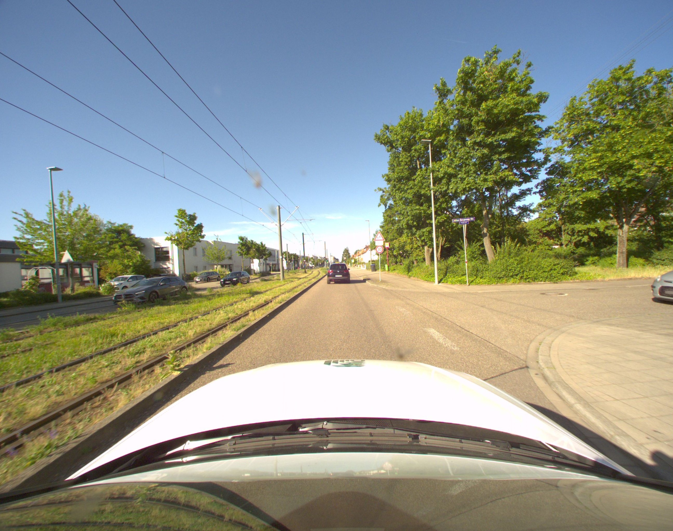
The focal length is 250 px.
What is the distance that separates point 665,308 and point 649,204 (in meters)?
18.3

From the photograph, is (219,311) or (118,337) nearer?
(118,337)

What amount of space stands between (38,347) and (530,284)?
60.6 ft

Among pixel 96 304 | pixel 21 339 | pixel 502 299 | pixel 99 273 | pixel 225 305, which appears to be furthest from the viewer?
pixel 99 273

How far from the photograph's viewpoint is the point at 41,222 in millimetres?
17002

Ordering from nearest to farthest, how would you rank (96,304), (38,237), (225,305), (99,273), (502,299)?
(502,299)
(225,305)
(96,304)
(38,237)
(99,273)

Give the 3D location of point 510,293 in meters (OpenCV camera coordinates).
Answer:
(7.34, 1.27, 10.95)

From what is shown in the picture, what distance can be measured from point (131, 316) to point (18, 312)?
9158 millimetres

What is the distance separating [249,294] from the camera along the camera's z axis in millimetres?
13828

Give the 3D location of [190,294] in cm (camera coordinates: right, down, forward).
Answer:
(-857, 174, 1433)

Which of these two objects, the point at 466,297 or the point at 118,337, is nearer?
the point at 118,337

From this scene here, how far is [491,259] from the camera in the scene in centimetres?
1497

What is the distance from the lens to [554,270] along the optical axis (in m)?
13.9

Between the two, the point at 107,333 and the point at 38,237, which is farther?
the point at 38,237

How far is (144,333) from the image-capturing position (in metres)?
6.00

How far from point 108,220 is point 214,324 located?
164 feet

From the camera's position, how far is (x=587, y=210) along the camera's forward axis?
56.2 feet

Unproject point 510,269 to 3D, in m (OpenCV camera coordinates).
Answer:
(9.35, 0.29, 13.89)

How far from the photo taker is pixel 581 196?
1325cm

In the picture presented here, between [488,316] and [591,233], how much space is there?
4104cm

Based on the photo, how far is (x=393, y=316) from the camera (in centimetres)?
731

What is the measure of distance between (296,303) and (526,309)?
785 centimetres

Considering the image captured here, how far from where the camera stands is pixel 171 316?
7803 millimetres
